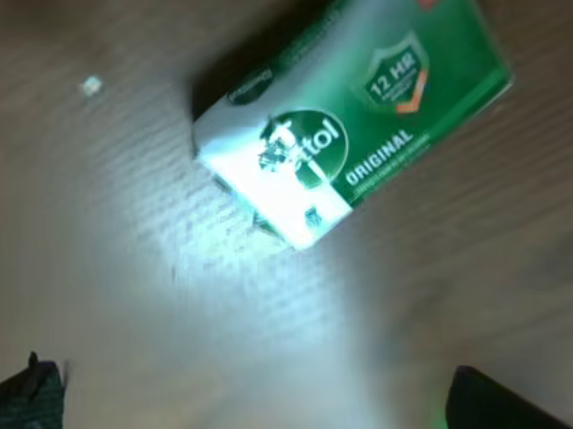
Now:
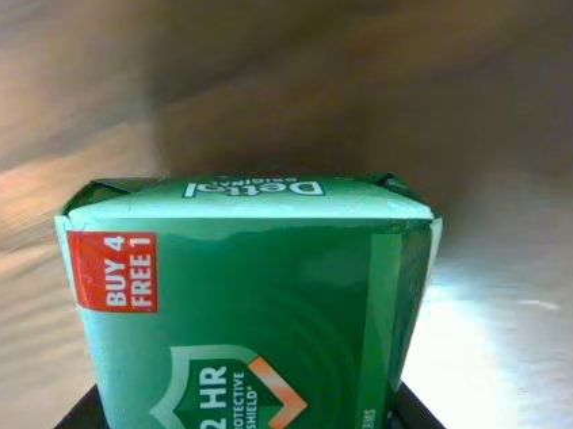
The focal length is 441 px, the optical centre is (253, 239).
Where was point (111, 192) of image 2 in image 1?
moved
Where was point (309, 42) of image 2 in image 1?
out of view
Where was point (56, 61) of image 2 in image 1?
out of view
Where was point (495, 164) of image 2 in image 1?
out of view
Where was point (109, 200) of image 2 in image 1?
moved
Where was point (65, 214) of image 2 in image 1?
moved
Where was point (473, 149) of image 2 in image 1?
out of view
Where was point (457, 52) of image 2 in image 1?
out of view
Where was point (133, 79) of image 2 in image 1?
out of view
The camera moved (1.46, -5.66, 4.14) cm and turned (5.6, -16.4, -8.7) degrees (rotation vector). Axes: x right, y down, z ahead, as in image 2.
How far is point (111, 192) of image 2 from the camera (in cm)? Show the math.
In image 1: it moved, so can't triangulate
Depth ≈ 6.8 cm
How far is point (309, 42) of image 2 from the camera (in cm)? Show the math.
In image 1: out of view, so can't triangulate
Depth ≈ 7.9 cm
